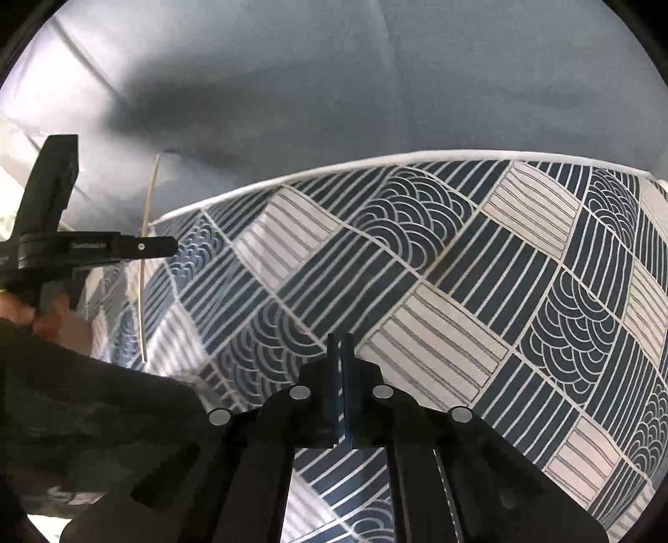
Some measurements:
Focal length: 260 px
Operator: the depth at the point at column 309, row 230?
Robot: 19.6 cm.
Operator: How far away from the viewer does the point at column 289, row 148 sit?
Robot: 18.8 cm.
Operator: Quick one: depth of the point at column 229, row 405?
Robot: 15.3 cm.
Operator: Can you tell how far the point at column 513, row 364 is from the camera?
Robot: 11.5 cm.
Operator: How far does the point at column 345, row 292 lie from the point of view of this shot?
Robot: 16.5 cm.
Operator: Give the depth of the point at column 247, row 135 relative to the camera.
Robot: 17.3 cm.
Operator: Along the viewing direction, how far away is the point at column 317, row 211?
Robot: 20.1 cm.
